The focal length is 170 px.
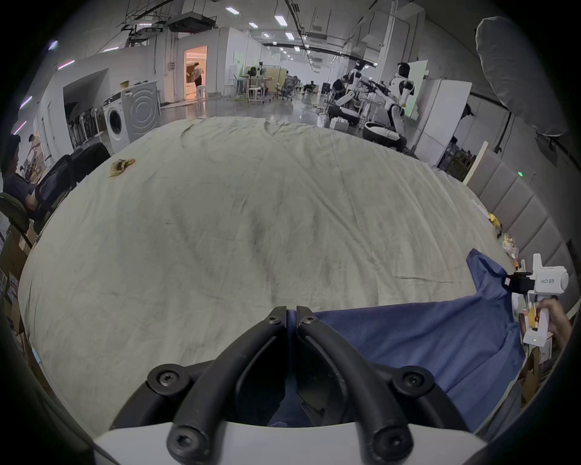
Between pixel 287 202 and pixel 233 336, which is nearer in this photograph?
pixel 233 336

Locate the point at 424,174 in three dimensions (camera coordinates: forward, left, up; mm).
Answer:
(597, -604, 264)

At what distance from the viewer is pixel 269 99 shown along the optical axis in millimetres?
4272

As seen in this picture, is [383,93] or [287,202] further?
[383,93]

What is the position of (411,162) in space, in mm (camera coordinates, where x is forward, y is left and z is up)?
(681, -606, 358)

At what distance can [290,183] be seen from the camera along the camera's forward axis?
34.5 cm

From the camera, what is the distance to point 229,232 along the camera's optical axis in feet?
0.793

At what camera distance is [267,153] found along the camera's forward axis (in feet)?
1.425

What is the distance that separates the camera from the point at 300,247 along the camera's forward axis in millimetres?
242

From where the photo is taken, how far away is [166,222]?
0.235 metres

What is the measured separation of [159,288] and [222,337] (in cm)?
10.3

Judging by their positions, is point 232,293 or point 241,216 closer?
point 232,293

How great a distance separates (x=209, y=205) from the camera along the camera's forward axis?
0.273m

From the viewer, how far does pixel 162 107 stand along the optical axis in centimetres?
376.0

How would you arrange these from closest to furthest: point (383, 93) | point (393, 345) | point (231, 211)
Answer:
point (393, 345) < point (231, 211) < point (383, 93)

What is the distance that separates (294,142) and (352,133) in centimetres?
287.1

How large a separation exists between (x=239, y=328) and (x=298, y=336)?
0.107m

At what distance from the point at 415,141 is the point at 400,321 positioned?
3.908m

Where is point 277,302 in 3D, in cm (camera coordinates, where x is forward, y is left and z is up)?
(18.6, 1.5, -7.9)

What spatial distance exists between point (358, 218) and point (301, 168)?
0.189m

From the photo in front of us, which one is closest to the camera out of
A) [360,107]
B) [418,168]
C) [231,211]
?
[231,211]

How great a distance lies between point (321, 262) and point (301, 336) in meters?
0.155

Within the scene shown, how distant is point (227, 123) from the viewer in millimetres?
631
